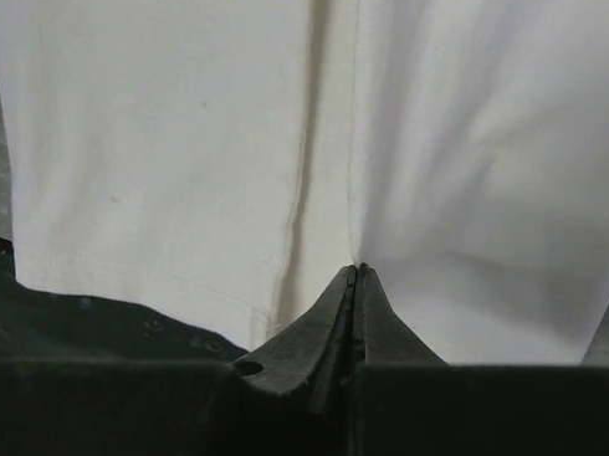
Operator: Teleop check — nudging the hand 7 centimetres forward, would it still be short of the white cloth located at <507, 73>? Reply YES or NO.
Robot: NO
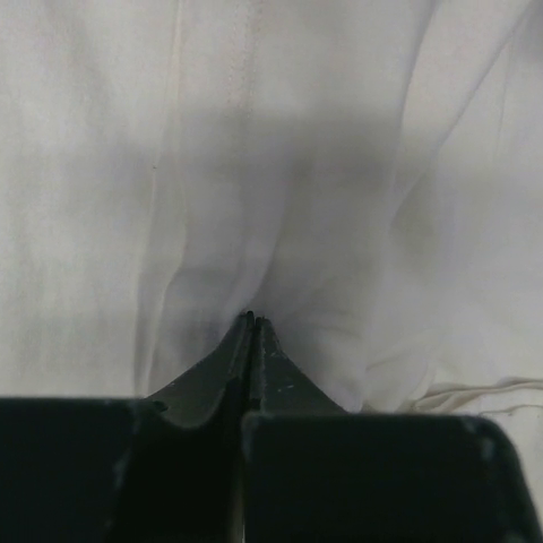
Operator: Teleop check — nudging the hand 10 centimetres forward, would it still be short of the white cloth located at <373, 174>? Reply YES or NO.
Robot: NO
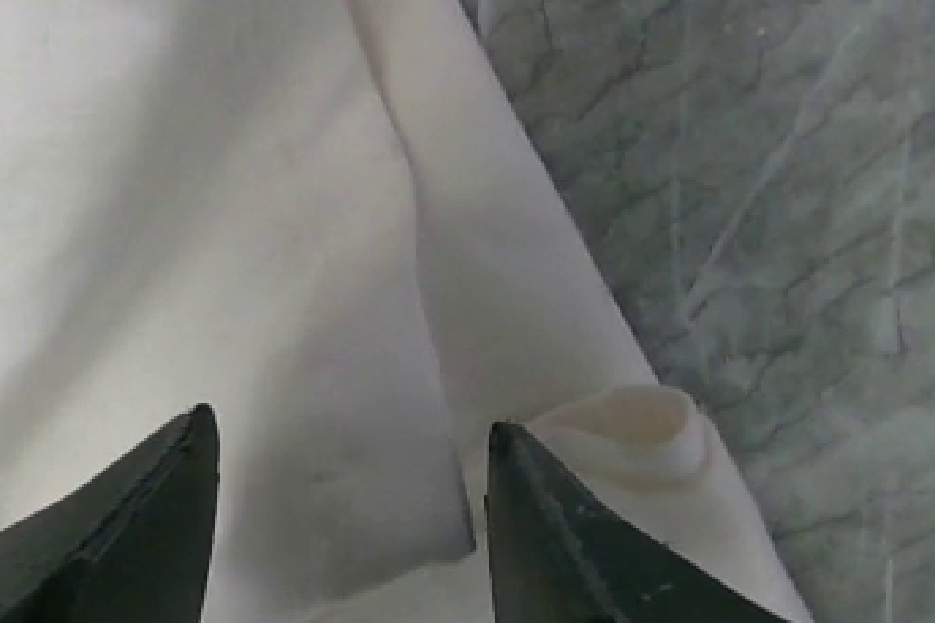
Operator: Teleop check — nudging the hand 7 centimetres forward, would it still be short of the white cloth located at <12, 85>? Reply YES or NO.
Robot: NO
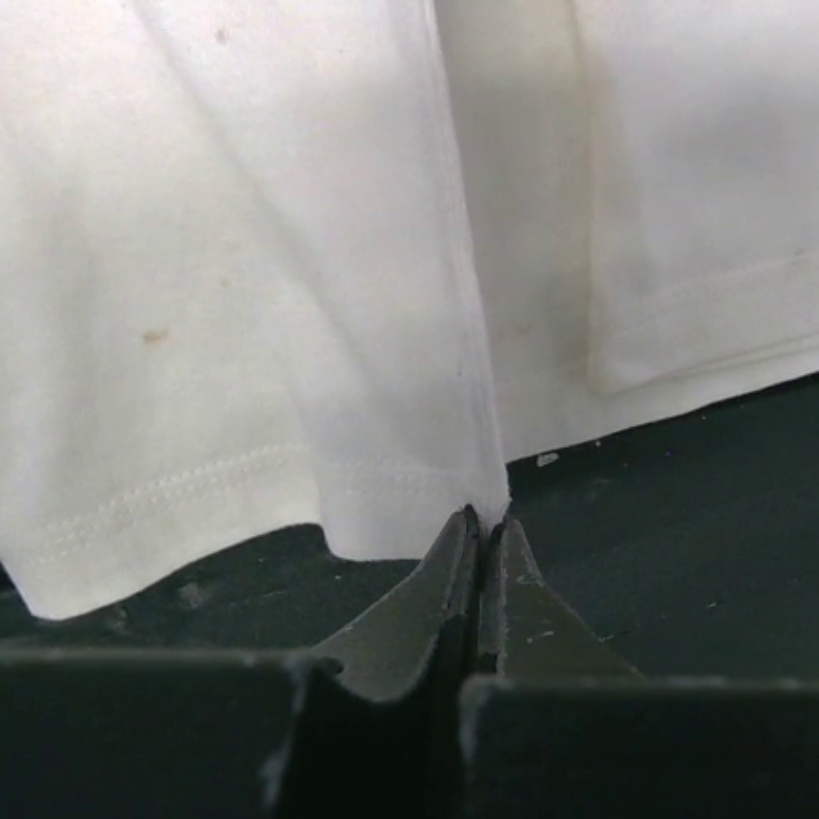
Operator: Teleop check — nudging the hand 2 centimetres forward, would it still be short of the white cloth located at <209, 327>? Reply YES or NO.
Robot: YES
